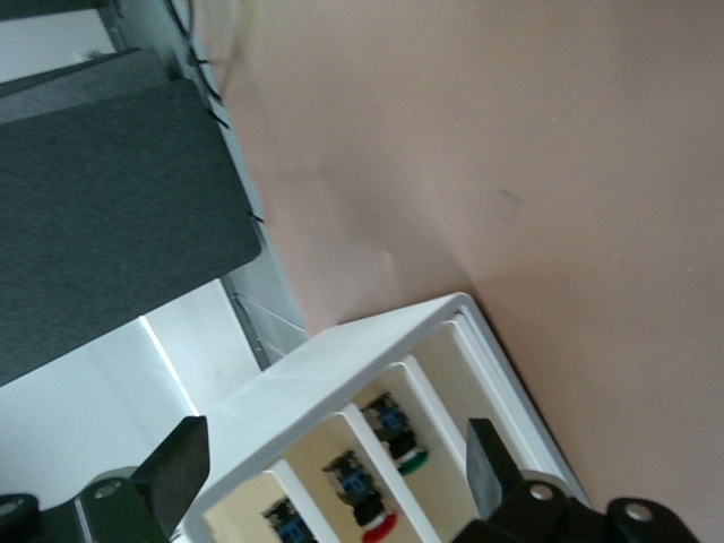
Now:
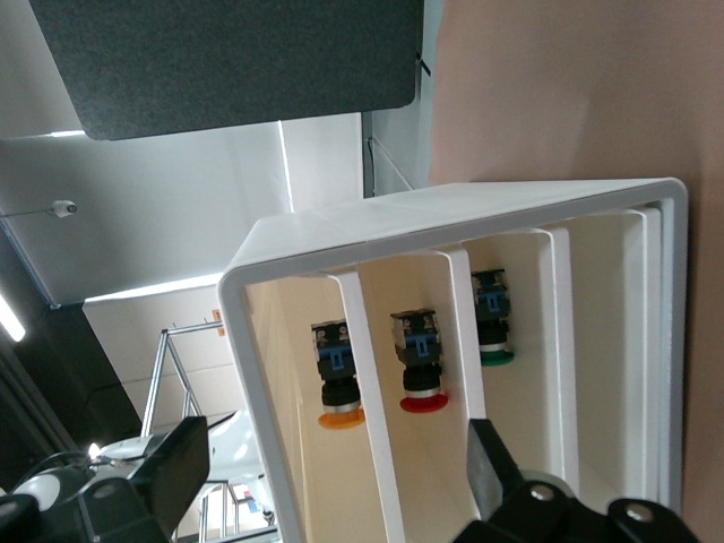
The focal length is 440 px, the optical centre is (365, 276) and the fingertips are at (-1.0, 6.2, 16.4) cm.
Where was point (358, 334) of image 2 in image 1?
[302, 503]
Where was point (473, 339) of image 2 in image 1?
[387, 463]
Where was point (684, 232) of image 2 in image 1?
[483, 320]
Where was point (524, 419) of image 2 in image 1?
[455, 494]
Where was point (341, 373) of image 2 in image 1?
[304, 542]
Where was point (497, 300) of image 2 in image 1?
[395, 417]
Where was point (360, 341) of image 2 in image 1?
[306, 507]
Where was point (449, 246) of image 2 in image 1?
[340, 405]
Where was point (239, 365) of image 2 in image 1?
out of view
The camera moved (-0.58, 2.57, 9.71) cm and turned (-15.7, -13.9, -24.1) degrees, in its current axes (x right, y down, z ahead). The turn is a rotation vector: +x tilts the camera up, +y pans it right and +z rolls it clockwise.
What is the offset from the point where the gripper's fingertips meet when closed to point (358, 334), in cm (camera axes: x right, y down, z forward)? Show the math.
In image 1: (302, 503)
Lens distortion: small, but the shift is too small to rely on once the turn is undone
Estimated depth ≈ 25.2 cm
Right of the camera = (x - centre x) · depth / focal length = (358 - 365) · 25.2 / 440 = -0.4 cm
Down from the camera = (y - centre y) · depth / focal length = (334 - 276) · 25.2 / 440 = 3.3 cm
From the fingertips = (right, down, depth) - fingertips = (-0.4, 3.3, 25.2) - (-1.0, 6.2, 16.4) = (0.6, -2.9, 8.8) cm
If I closed now, would that point be between the fingertips? no
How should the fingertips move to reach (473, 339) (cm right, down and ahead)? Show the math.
In image 1: (387, 463)
Lens distortion: small
Corrected for the turn = (387, 463) rotated by (15.7, 13.9, 24.1) degrees = (438, 353)
Parallax in x = 438 - 473 = -35 px
Pixels from centre = 438 - 365 = 73 px
Depth = (focal length · move right - pixels from centre · move ahead) / parallax = (440 · (-0.58) - 73 · 9.71) / (-35) = (-255.2 - 708.83) / (-35) = -964.03 / (-35) = 27.5 cm
Right of the camera = (x - centre x) · depth / focal length = (473 - 365) · 27.5 / 440 = 6.8 cm
Down from the camera = (y - centre y) · depth / focal length = (339 - 276) · 27.5 / 440 = 3.9 cm
From the fingertips = (right, down, depth) - fingertips = (6.8, 3.9, 27.5) - (-1.0, 6.2, 16.4) = (7.8, -2.3, 11.1) cm
If I closed now, would that point be between the fingertips? no
